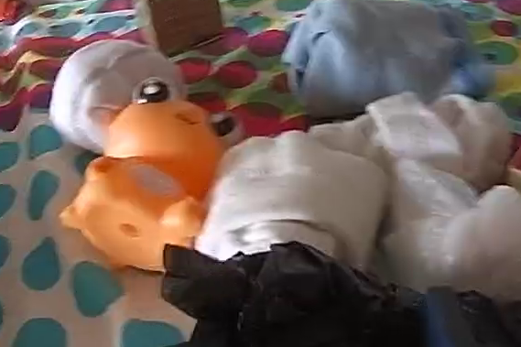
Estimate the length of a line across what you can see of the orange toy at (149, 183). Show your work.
True size ≈ 6.8 cm
Opposite edges: (109, 259), (193, 104)
Size in pixels = √((193 − 109)² + (259 − 104)²) = 176 px
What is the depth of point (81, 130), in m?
0.233
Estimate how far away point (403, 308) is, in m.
0.114
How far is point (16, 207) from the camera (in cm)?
23.8
